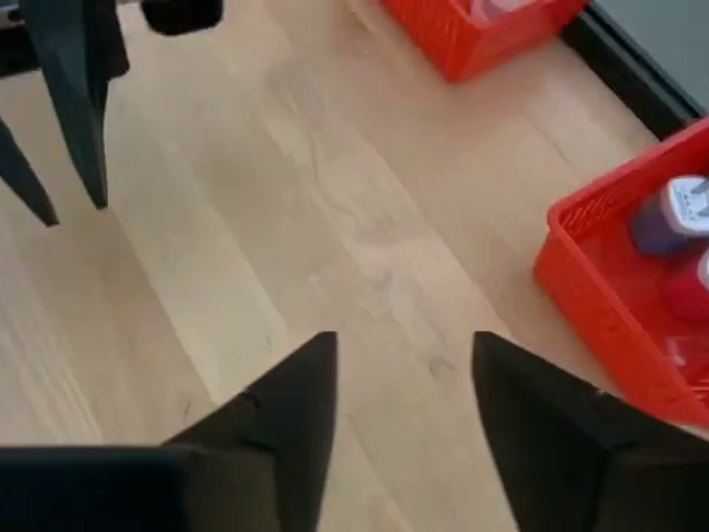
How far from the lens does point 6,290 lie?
0.229 meters

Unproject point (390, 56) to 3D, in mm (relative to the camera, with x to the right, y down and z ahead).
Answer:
(23, -131, 299)

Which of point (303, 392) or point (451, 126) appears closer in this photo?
point (303, 392)

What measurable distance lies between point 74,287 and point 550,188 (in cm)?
25.6

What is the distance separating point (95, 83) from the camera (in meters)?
0.176

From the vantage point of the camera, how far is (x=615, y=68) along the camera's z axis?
295 millimetres

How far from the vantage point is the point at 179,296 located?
234 millimetres

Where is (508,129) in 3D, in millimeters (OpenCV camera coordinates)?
(92, -82, 285)

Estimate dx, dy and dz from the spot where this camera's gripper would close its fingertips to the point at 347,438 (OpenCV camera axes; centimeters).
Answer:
(-1.5, 5.8, 10.6)

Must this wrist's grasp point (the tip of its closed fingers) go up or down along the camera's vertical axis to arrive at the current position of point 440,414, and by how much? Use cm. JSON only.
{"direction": "down", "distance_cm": 5.0}

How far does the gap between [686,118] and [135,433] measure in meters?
0.336

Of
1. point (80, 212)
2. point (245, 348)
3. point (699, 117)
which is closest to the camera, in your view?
point (245, 348)

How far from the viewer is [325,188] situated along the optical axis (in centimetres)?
26.1

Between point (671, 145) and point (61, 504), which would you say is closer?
point (61, 504)

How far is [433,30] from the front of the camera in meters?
0.275

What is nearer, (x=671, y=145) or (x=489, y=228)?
(x=671, y=145)

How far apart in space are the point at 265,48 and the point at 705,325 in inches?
11.52

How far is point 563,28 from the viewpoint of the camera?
12.21 inches

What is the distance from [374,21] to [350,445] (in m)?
0.257

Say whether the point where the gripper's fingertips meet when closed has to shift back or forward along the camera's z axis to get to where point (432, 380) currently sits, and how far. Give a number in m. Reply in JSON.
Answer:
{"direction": "forward", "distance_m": 0.118}

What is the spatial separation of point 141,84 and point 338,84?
0.378ft

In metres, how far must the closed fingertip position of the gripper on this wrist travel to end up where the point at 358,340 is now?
0.124

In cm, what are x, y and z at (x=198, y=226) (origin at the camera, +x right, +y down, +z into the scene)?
(-8.0, -2.0, 24.8)

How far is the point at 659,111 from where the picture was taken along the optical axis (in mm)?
282

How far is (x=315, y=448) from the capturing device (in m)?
0.080

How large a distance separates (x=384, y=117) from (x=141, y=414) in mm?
203

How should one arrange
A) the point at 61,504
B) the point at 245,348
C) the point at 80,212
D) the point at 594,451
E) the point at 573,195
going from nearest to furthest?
the point at 61,504
the point at 594,451
the point at 573,195
the point at 245,348
the point at 80,212
